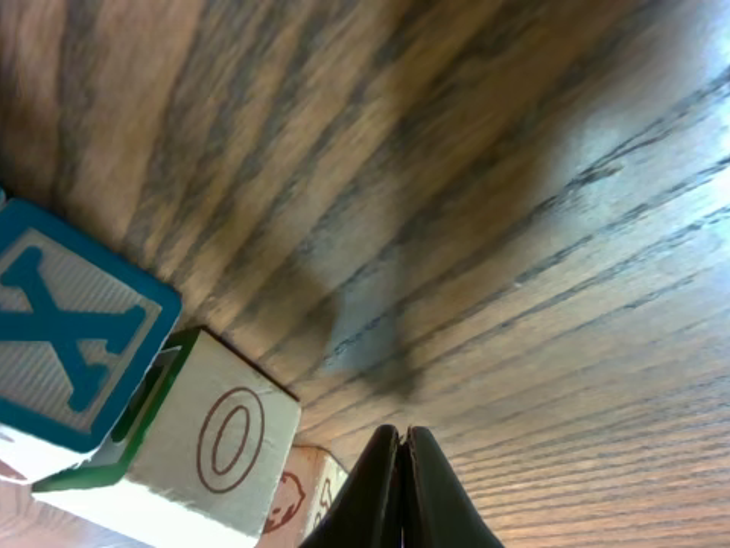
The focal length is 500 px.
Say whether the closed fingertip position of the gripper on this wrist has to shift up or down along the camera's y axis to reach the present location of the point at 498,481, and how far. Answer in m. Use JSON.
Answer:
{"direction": "down", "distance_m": 0.019}

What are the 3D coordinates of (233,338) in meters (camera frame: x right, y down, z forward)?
(-0.025, 0.013, 0.098)

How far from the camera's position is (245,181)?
0.222 ft

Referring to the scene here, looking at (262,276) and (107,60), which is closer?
(107,60)

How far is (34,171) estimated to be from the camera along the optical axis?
0.075m

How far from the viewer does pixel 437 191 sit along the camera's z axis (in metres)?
0.062

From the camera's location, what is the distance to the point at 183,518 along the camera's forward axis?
88mm

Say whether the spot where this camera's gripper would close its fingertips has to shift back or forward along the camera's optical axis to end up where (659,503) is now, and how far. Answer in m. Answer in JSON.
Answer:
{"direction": "forward", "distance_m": 0.020}

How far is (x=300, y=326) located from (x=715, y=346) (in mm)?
68

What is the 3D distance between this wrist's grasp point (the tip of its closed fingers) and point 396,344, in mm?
23

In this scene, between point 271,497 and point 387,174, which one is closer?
point 387,174

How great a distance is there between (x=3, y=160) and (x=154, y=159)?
0.025m

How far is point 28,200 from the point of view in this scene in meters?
0.080

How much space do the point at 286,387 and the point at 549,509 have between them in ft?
0.266

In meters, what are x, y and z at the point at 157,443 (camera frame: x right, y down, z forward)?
(-0.034, 0.028, 0.084)

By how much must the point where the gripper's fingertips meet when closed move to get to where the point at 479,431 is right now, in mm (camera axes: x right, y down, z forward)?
(18, 0, 11)

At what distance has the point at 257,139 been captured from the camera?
2.44 inches

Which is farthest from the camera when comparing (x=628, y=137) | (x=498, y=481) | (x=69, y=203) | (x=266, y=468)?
(x=498, y=481)

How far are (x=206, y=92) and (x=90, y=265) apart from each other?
0.040 meters

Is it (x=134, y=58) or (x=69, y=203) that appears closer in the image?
(x=134, y=58)

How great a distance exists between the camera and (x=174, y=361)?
94 millimetres

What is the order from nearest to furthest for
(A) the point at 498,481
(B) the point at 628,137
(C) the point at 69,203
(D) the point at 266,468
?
(B) the point at 628,137 → (C) the point at 69,203 → (D) the point at 266,468 → (A) the point at 498,481

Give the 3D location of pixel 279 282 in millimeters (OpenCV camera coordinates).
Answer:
(-14, 1, 82)

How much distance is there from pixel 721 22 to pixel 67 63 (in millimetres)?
69

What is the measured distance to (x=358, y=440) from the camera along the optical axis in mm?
122

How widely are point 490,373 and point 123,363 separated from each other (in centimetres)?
6.2

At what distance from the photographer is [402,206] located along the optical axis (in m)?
0.065
